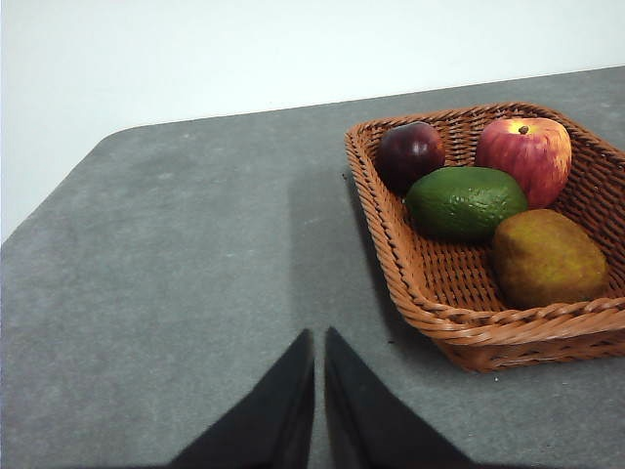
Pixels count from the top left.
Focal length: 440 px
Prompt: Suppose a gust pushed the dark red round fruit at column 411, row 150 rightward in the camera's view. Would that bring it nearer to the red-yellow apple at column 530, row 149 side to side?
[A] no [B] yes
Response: [B]

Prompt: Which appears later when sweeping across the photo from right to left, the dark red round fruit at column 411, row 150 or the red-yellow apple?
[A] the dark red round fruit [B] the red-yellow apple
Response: [A]

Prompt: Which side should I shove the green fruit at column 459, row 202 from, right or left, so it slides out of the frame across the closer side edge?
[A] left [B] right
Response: [A]

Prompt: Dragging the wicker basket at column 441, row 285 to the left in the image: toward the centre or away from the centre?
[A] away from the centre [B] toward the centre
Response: [B]

